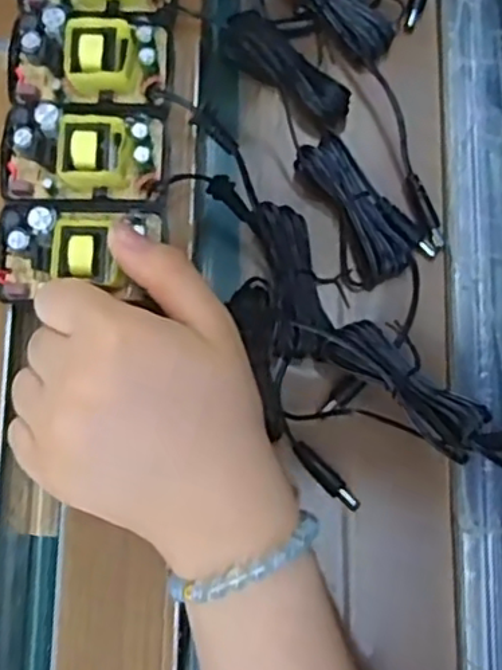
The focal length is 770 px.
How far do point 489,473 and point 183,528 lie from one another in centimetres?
15.3

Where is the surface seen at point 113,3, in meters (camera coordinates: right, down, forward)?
(-0.060, -0.145, 0.328)

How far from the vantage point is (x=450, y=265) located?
0.369 m

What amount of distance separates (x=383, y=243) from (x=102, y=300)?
0.468 feet

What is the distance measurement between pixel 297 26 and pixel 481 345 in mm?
185

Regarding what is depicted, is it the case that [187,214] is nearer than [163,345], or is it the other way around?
[163,345]

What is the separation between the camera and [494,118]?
0.370 m

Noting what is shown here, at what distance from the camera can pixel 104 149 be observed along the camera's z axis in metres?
0.305

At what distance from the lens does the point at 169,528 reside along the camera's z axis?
0.287 metres

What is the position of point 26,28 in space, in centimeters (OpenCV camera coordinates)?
(-9.5, -13.0, 31.9)

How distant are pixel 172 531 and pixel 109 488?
0.029 metres

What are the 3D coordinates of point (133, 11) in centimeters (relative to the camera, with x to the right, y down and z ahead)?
(-5.1, -14.2, 32.9)

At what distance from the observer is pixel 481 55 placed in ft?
1.225

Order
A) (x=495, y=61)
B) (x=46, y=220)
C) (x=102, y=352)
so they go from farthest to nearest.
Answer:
(x=495, y=61), (x=46, y=220), (x=102, y=352)

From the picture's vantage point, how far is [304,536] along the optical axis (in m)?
0.287

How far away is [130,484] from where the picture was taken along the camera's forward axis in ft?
0.912

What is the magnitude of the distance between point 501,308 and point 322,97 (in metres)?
0.133

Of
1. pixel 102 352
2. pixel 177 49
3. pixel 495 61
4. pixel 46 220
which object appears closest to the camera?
pixel 102 352

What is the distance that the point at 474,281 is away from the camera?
1.194ft

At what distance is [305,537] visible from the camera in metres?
0.287

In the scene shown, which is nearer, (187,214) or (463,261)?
(187,214)

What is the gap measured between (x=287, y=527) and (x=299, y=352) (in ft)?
0.312
